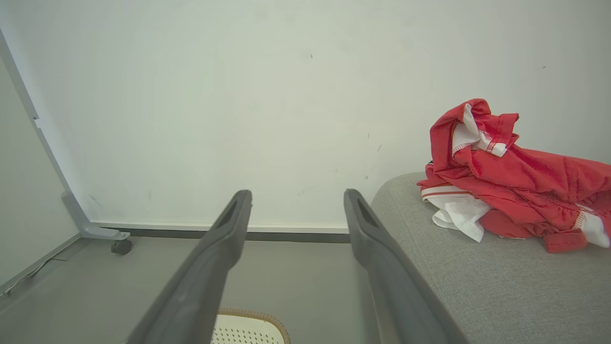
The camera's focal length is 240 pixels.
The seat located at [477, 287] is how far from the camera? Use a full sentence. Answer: The seat located at [477, 287] lies at roughly 10.1 inches from the camera.
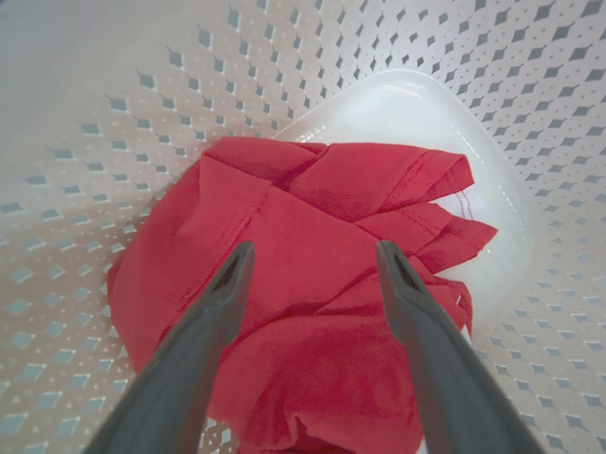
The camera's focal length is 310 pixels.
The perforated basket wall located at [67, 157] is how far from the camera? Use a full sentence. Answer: The perforated basket wall located at [67, 157] lies at roughly 4.3 inches from the camera.
